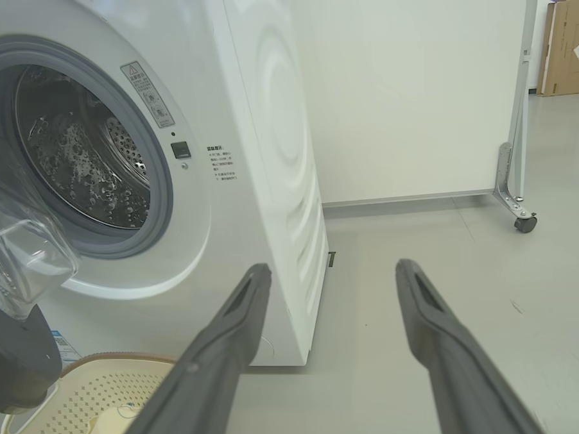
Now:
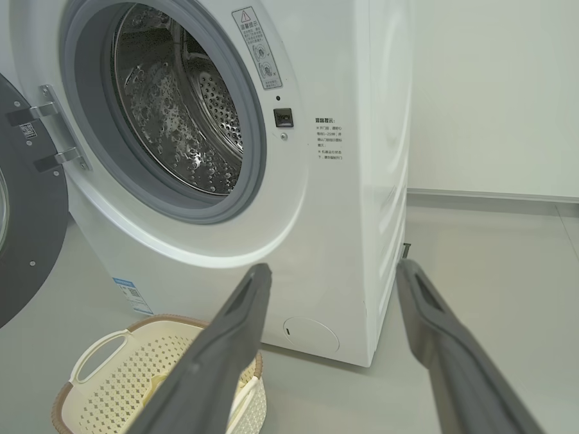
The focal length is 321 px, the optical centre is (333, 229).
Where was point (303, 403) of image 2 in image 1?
[246, 412]
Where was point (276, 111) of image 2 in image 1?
[173, 145]
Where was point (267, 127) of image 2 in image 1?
[168, 159]
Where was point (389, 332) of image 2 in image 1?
[323, 330]
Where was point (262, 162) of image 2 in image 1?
[169, 192]
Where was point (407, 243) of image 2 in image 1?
[332, 252]
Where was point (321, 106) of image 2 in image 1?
[210, 136]
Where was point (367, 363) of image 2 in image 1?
[303, 362]
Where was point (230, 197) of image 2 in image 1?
[144, 228]
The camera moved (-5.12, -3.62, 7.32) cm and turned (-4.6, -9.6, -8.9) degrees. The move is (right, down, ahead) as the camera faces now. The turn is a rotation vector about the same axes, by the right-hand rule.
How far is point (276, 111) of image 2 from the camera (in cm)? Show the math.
In image 1: (173, 145)
Lens distortion: small
Without the rotation = (173, 145) rotated by (4.6, 9.6, 8.9) degrees = (248, 104)
Shift in x = 248 - 276 = -28 px
Pixels from centre = 248 - 333 = -85 px
Depth = (focal length · move right - pixels from centre · move ahead) / shift = (321 · (-5.12) - (-85) · 7.32) / (-28) = (-1643.52 - (-622.2)) / (-28) = -1021.32 / (-28) = 36.5 cm
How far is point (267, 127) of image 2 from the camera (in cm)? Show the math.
In image 1: (168, 159)
Lens distortion: small
Without the rotation = (168, 159) rotated by (4.6, 9.6, 8.9) degrees = (242, 117)
Shift in x = 242 - 267 = -25 px
Pixels from centre = 242 - 333 = -91 px
Depth = (focal length · move right - pixels from centre · move ahead) / shift = (321 · (-5.12) - (-91) · 7.32) / (-25) = (-1643.52 - (-666.12)) / (-25) = -977.4 / (-25) = 39.1 cm
